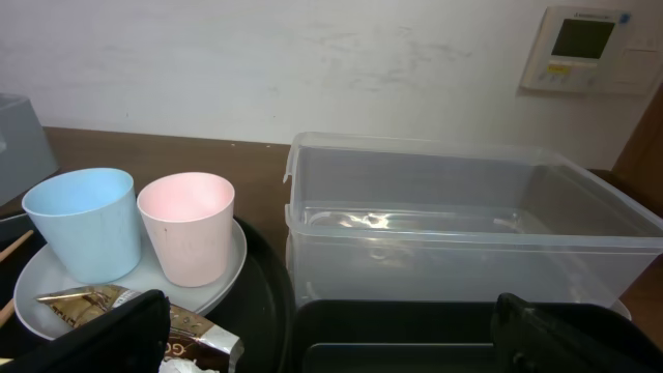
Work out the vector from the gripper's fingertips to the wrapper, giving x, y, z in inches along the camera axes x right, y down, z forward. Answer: -3.4, 2.3, 4.5
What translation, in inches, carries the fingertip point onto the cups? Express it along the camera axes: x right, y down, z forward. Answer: -4.1, -0.1, 6.0
